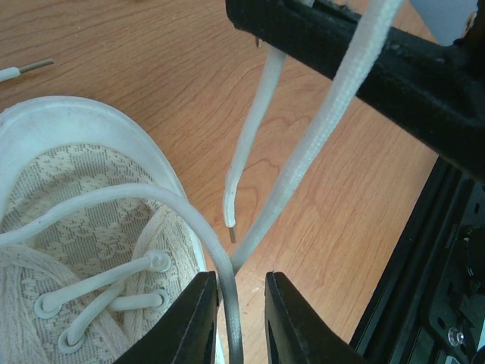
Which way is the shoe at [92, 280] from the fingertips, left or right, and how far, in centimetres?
Left: 5.8 centimetres.
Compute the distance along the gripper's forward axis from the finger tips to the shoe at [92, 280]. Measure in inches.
0.6 inches.
